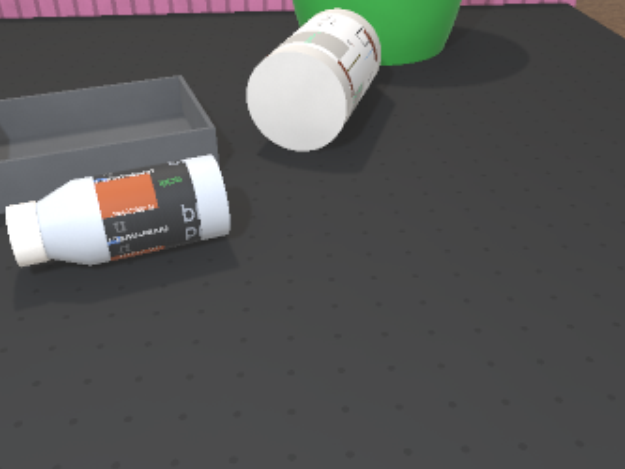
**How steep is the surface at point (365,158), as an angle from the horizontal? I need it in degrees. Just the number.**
0

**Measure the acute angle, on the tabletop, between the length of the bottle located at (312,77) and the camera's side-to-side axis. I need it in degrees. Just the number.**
73

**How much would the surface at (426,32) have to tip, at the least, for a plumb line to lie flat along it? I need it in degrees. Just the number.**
16

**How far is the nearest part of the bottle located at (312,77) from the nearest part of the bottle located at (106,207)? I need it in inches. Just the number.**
3.5

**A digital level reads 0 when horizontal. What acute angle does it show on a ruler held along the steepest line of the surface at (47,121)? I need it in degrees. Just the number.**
90

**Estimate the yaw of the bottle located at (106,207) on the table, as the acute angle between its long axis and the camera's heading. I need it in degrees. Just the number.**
69

